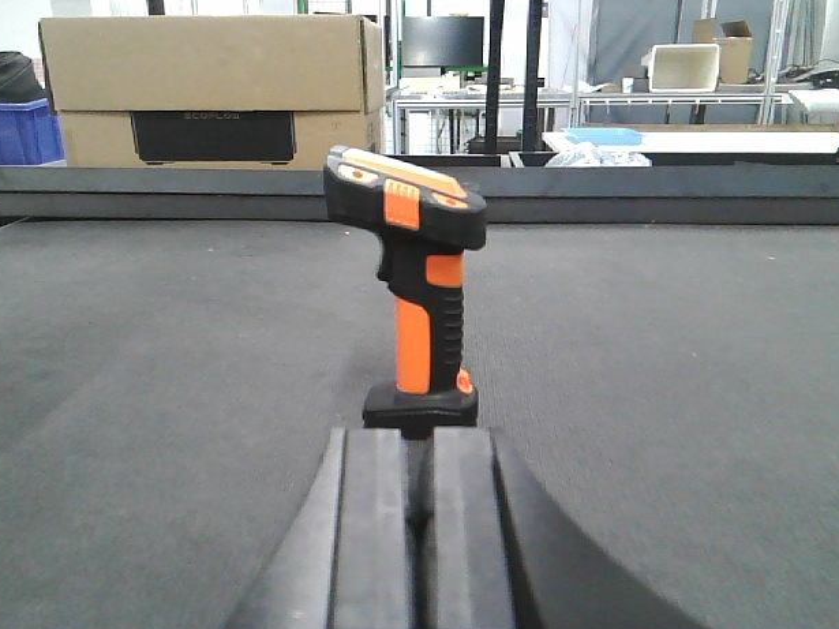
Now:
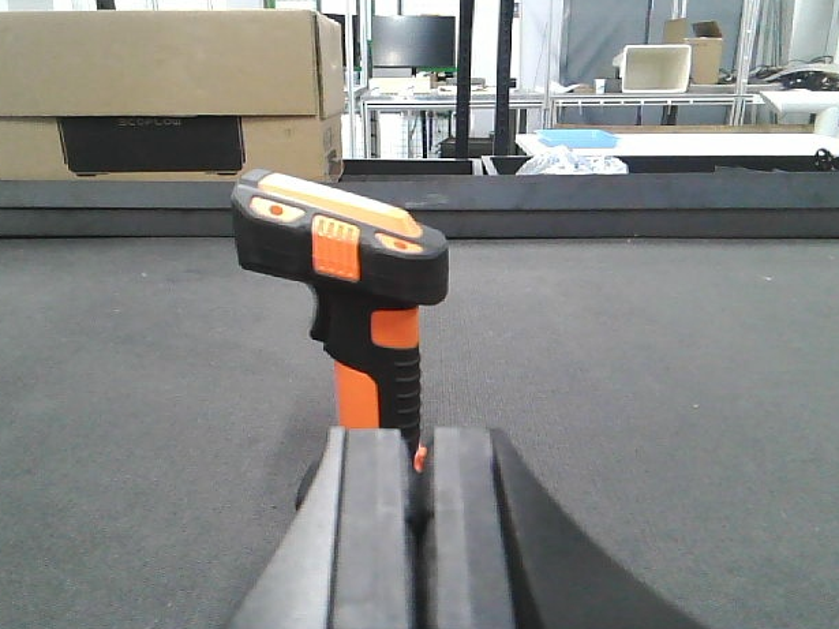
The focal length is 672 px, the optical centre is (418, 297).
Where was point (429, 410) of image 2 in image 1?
[465, 352]
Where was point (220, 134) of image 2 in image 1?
[274, 127]
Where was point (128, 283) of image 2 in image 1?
[198, 256]
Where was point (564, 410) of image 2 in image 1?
[580, 356]
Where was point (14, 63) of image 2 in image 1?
[93, 62]
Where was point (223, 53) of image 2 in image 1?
[278, 54]
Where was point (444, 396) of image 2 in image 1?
[478, 345]
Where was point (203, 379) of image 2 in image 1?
[274, 330]
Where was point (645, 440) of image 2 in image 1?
[648, 378]
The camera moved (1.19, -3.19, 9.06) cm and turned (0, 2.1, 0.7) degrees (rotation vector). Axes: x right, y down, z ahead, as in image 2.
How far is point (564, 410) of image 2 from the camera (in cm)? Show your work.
In image 1: (580, 356)
Lens distortion: small
Without the rotation = (580, 356) rotated by (0, -2.1, -0.7) degrees = (555, 354)
Shift in y = 354 - 410 = -56 px
Pixels from centre = 354 - 297 = 57 px
Depth = (focal length · move down - pixels from centre · move ahead) / shift = (672 · (-3.19) - 57 · 9.06) / (-56) = (-2143.68 - 516.42) / (-56) = -2660.1 / (-56) = 47.5 cm
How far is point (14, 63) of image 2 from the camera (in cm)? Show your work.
In image 1: (93, 62)
Lens distortion: small
Without the rotation = (93, 62) rotated by (0, -2.1, -0.7) degrees = (59, 62)
Shift in x = 59 - 14 = 45 px
Pixels from centre = 59 - 418 = -359 px
Depth = (focal length · move right - pixels from centre · move ahead) / shift = (672 · 1.19 - (-359) · 9.06) / 45 = (799.68 - (-3252.54)) / 45 = 4052.22 / 45 = 90.0 cm
